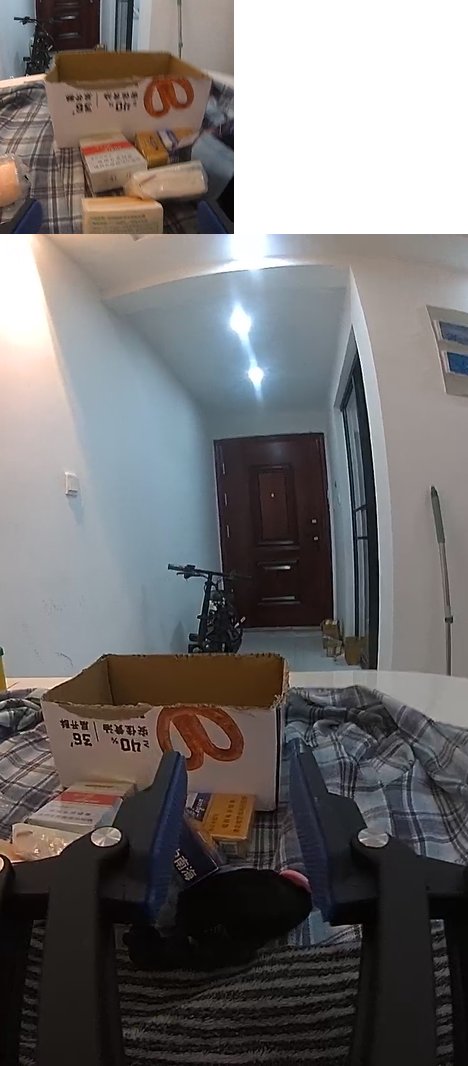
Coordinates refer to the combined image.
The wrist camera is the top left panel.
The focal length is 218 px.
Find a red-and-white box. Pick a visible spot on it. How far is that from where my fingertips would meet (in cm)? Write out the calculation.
Where the fingertips would meet: at (119, 197), depth ≈ 13.1 cm
Red-and-white box: at (112, 160), depth ≈ 21.5 cm
Forward = object depth - fingertip depth = 21.5 - 13.1 = 8.4 cm
Right of the fingertips ≈ -0.8 cm
Down from the fingertips ≈ -1.5 cm
Distance = sqrt(forward^2 + right^2 + down^2) = sqrt(8.4^2 + (-0.8)^2 + (-1.5)^2) = 8.6 cm
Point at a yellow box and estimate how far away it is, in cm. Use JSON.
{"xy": [152, 148], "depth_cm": 25.8}
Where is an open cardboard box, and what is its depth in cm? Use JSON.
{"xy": [128, 107], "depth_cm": 26.6}
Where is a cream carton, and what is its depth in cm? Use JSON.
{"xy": [122, 233], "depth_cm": 12.9}
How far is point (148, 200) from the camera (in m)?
0.14
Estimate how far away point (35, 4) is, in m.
3.17
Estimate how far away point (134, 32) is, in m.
2.40
